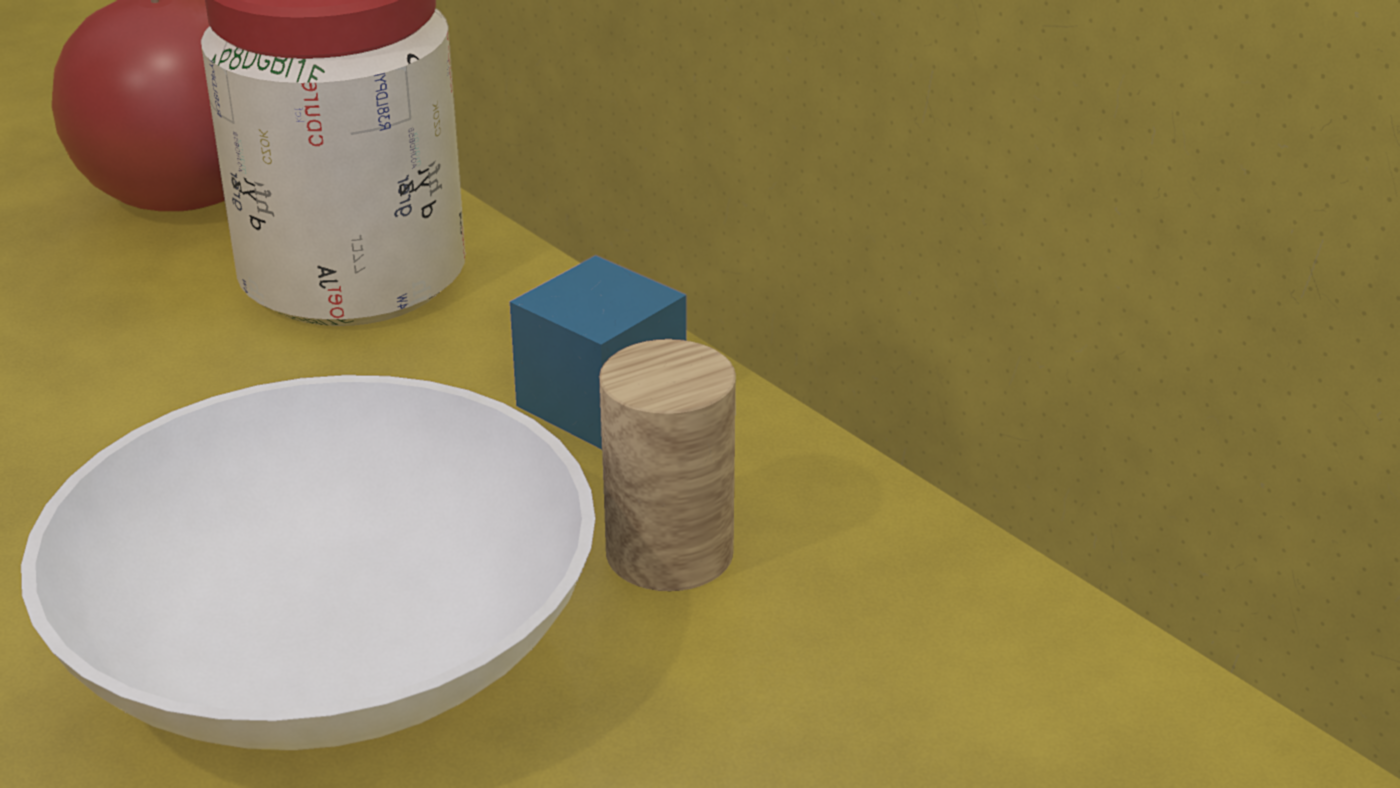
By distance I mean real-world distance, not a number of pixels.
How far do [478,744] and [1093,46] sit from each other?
0.47 metres

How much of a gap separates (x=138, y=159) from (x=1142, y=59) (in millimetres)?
394

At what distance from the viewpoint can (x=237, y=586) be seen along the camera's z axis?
0.46 metres

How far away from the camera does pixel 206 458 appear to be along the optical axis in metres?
0.48

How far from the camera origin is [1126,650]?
450 mm

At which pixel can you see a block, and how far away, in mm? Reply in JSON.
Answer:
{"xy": [584, 337], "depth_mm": 504}

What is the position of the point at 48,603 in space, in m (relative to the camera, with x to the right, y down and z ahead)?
(-0.145, 0.046, 0.420)

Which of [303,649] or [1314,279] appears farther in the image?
[1314,279]

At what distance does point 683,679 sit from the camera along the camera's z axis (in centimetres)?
44.1

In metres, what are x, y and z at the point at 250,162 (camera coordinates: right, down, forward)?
(-0.129, -0.067, 0.545)

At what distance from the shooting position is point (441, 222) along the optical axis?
0.57 metres

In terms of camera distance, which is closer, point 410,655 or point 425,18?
point 410,655

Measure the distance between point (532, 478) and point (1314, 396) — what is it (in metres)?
0.40

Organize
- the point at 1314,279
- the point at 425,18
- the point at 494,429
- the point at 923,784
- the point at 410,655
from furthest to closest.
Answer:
1. the point at 1314,279
2. the point at 425,18
3. the point at 494,429
4. the point at 410,655
5. the point at 923,784

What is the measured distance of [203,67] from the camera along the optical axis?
1.954 ft

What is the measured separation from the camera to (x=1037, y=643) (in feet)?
1.48

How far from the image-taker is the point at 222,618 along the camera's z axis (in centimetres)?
45.3

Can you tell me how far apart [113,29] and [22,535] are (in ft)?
0.62
